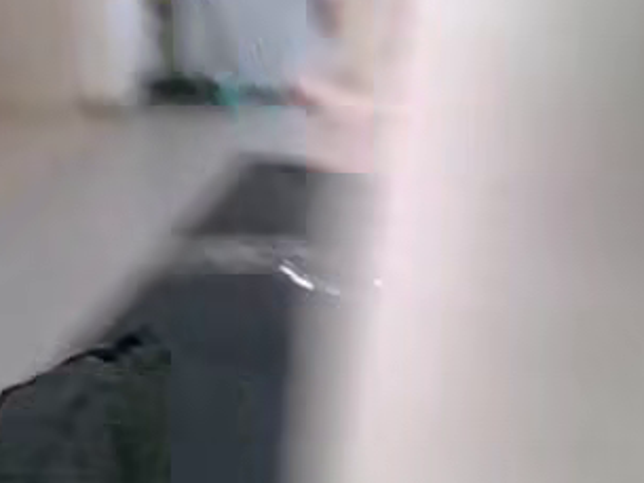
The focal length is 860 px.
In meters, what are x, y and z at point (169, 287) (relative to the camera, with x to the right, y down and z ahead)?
(-0.083, 0.026, 0.477)

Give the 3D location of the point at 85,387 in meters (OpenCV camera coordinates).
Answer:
(-0.023, 0.014, 0.083)

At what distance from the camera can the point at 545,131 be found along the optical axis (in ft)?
0.17

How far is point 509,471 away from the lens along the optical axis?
0.203 feet

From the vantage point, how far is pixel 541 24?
0.169 ft

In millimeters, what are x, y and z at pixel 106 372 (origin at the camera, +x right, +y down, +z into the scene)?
(-21, 13, 87)

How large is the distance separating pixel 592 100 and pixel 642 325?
1.6 centimetres

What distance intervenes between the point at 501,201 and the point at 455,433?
0.060 feet

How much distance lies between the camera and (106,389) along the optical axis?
8.4 cm

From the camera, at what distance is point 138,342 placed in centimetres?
10.0

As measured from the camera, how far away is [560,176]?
5.4 centimetres

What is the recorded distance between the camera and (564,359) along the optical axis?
0.06 m

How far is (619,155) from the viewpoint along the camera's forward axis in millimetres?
52

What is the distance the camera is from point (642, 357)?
5.7 centimetres

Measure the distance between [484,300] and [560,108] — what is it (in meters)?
0.01
